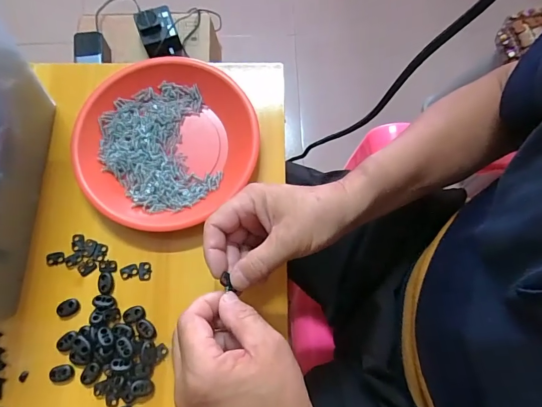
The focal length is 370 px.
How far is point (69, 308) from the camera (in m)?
0.373
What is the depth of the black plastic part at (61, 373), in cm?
36.0
